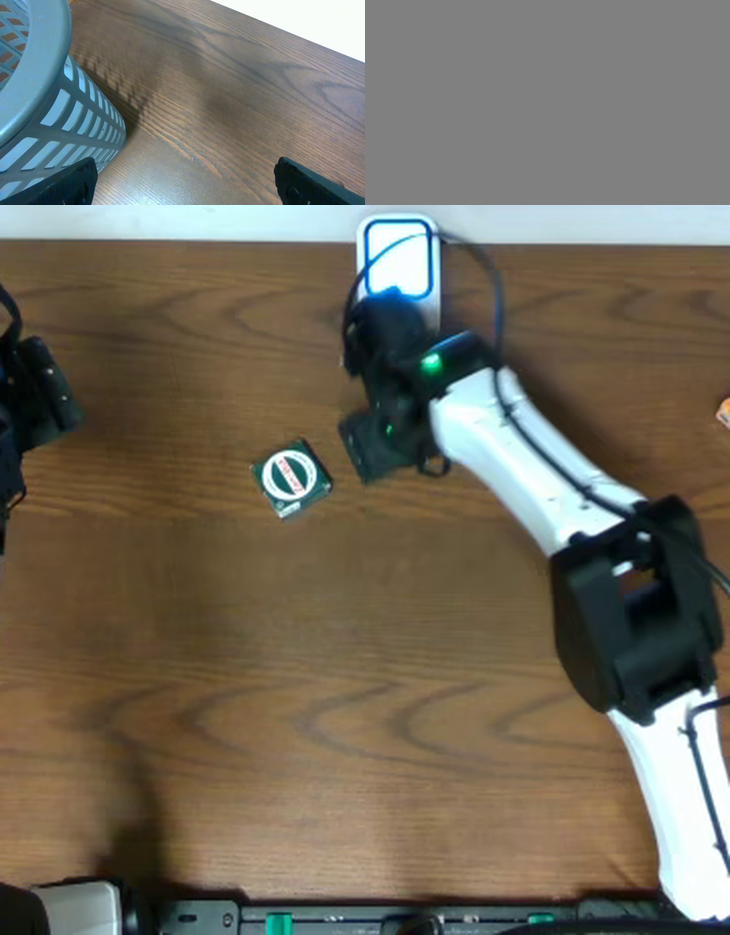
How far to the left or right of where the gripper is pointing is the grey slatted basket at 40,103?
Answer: 0.077 m to the left
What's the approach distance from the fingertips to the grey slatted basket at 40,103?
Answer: 0.018 m
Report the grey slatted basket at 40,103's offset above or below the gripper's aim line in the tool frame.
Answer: 0.028 m up
